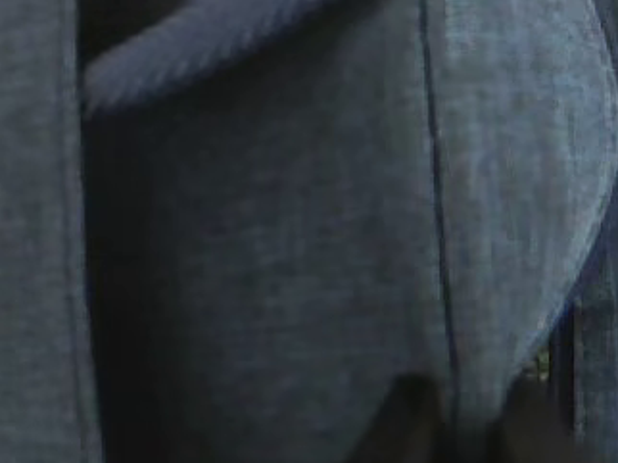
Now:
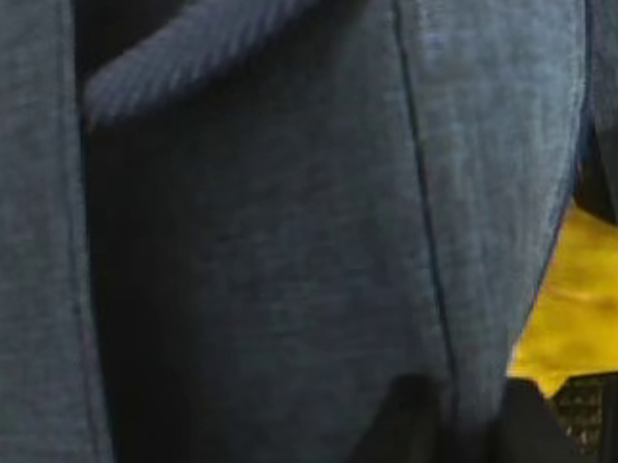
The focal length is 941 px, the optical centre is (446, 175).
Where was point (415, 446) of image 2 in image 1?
on the gripper
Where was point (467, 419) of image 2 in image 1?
on the gripper
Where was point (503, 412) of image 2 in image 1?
on the gripper
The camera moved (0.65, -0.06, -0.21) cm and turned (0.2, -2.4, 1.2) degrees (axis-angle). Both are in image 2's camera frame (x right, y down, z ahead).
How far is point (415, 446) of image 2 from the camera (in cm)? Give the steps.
In image 1: it moves with the camera, so can't triangulate
Depth ≈ 9.5 cm
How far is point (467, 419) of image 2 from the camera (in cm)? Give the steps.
In image 1: it moves with the camera, so can't triangulate
Depth ≈ 10.2 cm
